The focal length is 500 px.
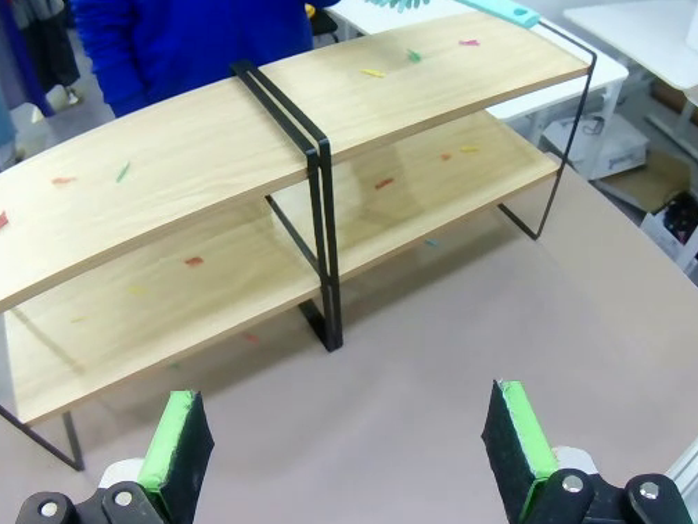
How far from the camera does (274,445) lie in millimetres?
626

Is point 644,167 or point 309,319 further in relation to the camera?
point 644,167

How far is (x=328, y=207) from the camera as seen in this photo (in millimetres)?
493

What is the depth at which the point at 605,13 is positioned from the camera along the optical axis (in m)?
1.66

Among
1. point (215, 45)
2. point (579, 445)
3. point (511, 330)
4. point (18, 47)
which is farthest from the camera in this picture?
point (18, 47)

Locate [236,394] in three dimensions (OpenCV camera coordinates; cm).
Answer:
(-15.6, 18.4, 67.1)

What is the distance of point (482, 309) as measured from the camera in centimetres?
75.3

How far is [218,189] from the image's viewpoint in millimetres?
429

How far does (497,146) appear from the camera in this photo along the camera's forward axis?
74.6cm

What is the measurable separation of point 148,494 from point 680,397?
0.80 metres

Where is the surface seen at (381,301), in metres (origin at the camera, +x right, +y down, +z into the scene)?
(0.050, 0.060, 0.767)

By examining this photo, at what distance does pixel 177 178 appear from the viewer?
1.443 feet

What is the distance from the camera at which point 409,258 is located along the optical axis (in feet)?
2.68

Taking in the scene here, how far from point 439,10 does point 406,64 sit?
39.66 inches

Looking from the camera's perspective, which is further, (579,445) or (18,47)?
(18,47)

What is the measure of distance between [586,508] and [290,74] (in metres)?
0.55

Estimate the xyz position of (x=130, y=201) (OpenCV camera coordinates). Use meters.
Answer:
(-0.196, -0.055, 0.422)

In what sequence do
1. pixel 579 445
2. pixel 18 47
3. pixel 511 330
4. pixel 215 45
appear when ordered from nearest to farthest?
pixel 579 445, pixel 511 330, pixel 215 45, pixel 18 47

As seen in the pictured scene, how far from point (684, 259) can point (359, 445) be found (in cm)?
176.4

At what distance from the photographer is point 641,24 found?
163.8cm

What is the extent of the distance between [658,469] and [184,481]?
71.2 cm

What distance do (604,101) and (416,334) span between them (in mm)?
1446

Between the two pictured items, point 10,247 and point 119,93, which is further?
point 119,93
